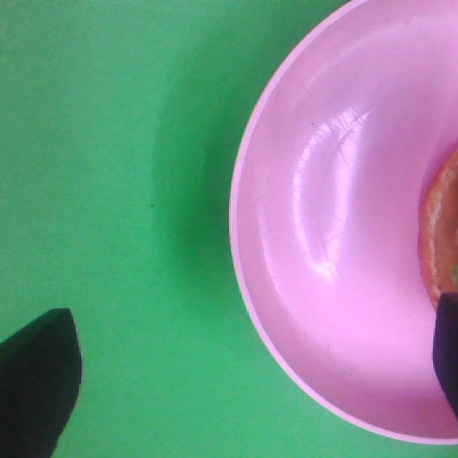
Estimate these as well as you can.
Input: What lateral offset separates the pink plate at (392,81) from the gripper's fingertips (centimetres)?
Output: right by 6.5 cm
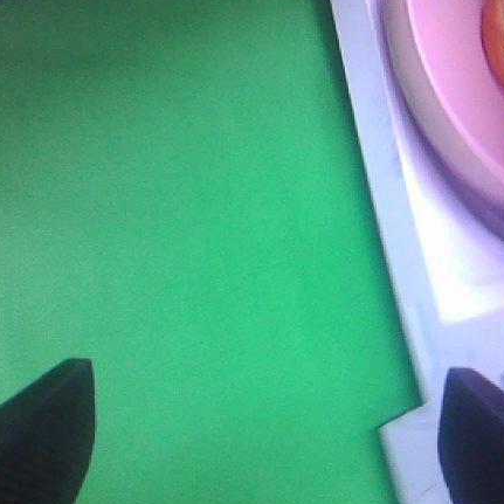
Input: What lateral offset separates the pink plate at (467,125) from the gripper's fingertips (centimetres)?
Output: right by 9.9 cm
